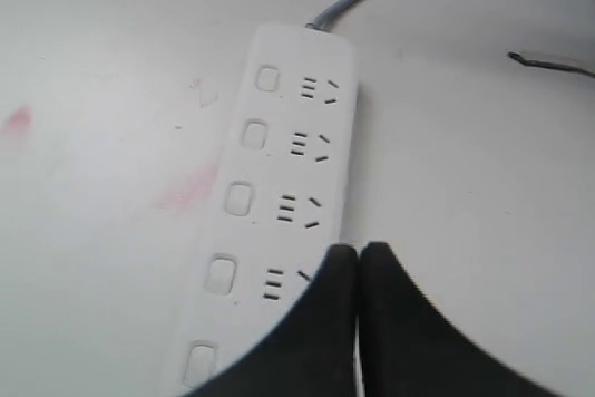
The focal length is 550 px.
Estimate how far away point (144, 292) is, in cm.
28.2
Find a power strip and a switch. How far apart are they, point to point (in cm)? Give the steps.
Power strip: pixel (275, 203), depth ~ 28.3 cm
Switch: pixel (239, 201), depth ~ 28.0 cm
Gap in the image plane ~ 1.8 cm
Depth gap = 28.3 - 28.0 = 0.3 cm
Total distance = sqrt(gap in the image plane**2 + depth gap**2) = sqrt(1.8**2 + 0.3**2) = 1.8 cm
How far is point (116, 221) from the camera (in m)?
0.30
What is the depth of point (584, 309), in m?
0.32
